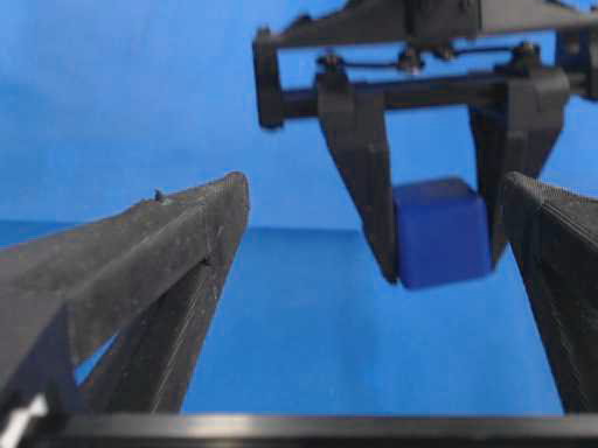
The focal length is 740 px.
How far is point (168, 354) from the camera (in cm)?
13.0
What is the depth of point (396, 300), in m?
0.404
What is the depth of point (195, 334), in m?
0.136
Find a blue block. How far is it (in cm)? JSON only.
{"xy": [442, 219], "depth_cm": 30.0}
